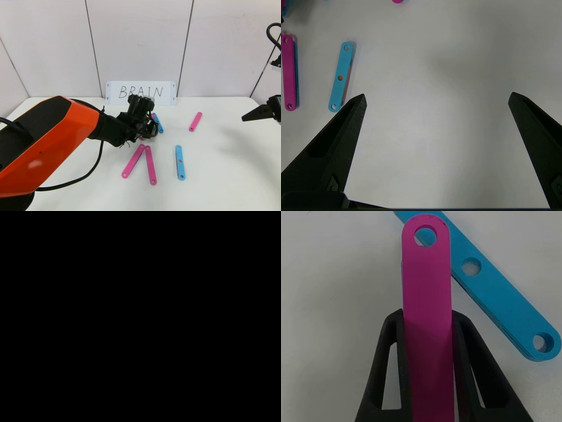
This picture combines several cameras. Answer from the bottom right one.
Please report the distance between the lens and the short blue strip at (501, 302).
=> The short blue strip at (501, 302) sits about 14.0 cm away.
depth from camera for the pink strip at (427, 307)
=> The camera is 11.6 cm from the pink strip at (427, 307).
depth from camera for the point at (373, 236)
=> I'd say 15.8 cm.
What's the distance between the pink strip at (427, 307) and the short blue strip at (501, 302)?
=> About 4.4 cm.
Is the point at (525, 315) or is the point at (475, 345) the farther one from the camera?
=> the point at (525, 315)
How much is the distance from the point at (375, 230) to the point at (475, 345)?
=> 9.1 cm
